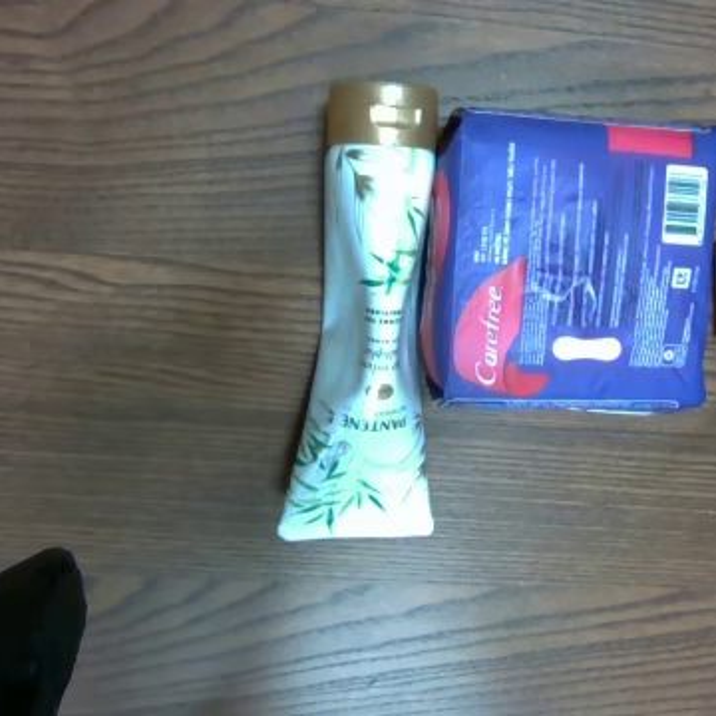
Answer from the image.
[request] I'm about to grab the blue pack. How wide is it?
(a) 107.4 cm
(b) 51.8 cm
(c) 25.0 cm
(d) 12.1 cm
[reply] d
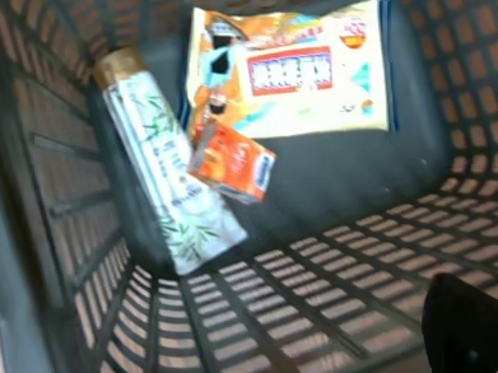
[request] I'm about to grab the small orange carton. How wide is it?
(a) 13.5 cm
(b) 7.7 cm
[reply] b
